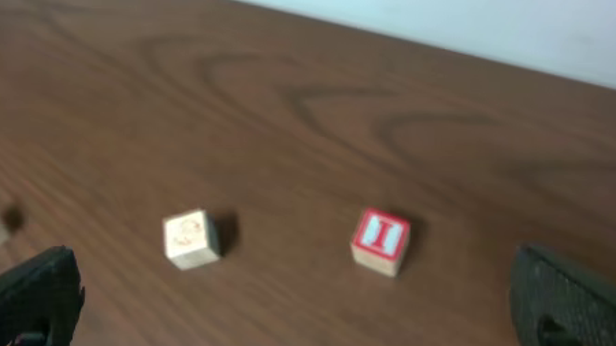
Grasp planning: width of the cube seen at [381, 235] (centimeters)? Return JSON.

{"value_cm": 3.2}

